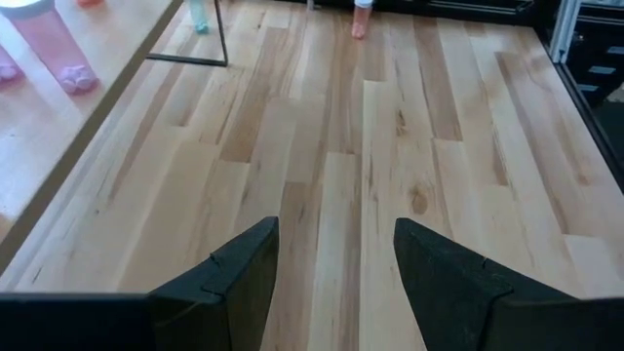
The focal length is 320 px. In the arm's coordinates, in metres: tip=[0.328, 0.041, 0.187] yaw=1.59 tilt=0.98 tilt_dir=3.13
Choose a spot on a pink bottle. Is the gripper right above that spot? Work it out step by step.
Pink bottle: at (33, 16)
Where the gripper would land: (316, 338)
Error right in the picture ~ -0.169 m
Error up in the picture ~ 0.129 m
Picture right, in the arm's axes = (cos(yaw), sin(yaw)) = (cos(1.59), sin(1.59)) = (-0.019, 1.000)
Picture up, in the arm's axes = (-sin(yaw), cos(yaw)) = (-1.000, -0.019)
Move = error right * picture right + error up * picture up = -0.169 * (-0.019, 1.000) + 0.129 * (-1.000, -0.019) = (-0.126, -0.171) m
Goal = tip + move = (0.328, 0.041) + (-0.126, -0.171) = (0.202, -0.130) m
Length of the move = sqrt((-0.126)**2 + (-0.171)**2) = 0.212 m
Lined up (within 0.02 m)? 0.212 >= 0.02, so no
